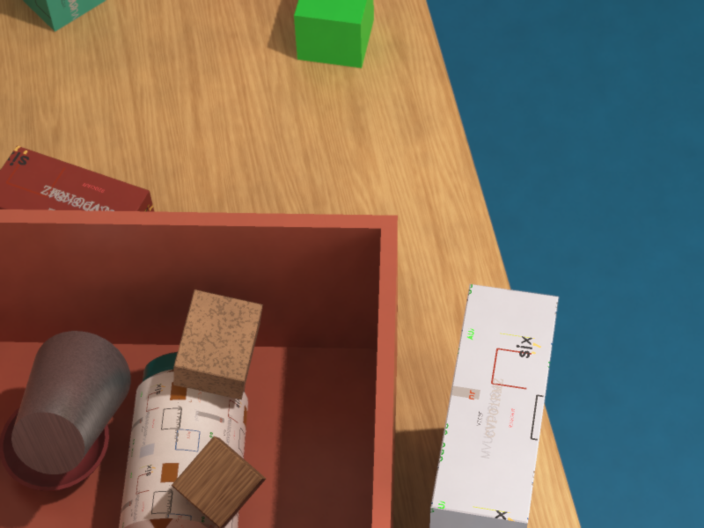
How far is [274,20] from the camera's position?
4.633 feet

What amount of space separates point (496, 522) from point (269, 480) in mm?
276

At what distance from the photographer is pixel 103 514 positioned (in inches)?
44.82

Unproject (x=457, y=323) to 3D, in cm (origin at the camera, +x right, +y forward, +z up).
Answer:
(8.4, 122.7, -4.8)

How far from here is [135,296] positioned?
1159 mm

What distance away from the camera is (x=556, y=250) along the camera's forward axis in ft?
6.998

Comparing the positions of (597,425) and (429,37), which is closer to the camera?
(429,37)

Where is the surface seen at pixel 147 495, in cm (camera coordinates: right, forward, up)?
(-14.2, 105.9, -16.0)

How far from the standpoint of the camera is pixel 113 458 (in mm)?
1164

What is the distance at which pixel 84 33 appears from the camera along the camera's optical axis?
1.409 metres

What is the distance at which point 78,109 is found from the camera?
4.458 feet

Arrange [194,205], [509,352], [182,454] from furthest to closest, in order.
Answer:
1. [194,205]
2. [182,454]
3. [509,352]

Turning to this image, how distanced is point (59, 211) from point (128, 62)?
1.099ft

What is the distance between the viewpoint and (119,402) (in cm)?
112.5

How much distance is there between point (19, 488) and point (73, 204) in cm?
22.4

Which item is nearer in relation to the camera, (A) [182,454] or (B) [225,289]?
(A) [182,454]

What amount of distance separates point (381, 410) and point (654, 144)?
1336mm
